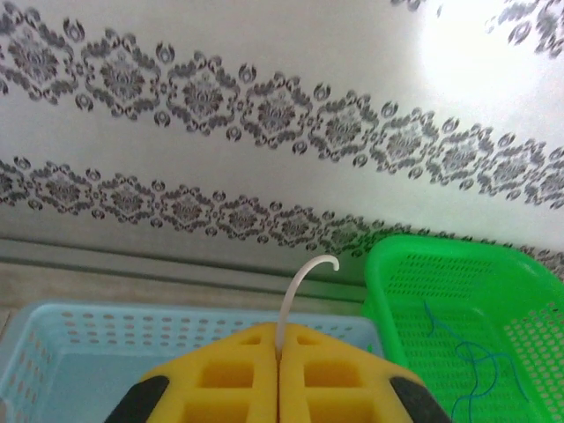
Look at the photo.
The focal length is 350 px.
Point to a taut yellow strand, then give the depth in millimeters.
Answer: No taut yellow strand in view
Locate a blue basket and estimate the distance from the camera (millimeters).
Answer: (53, 329), 268 millimeters
